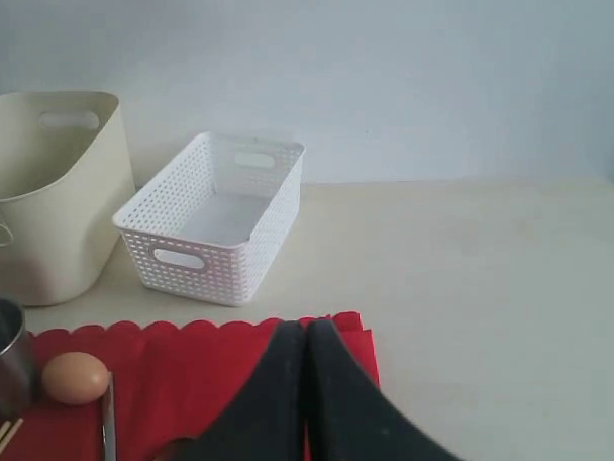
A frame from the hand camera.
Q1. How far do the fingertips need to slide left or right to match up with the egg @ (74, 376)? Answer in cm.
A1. Left 18.2 centimeters

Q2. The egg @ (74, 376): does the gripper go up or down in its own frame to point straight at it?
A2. Down

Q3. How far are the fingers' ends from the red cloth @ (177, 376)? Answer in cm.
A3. 36.0 centimeters

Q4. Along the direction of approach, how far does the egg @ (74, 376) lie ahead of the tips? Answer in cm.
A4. 24.2 centimeters

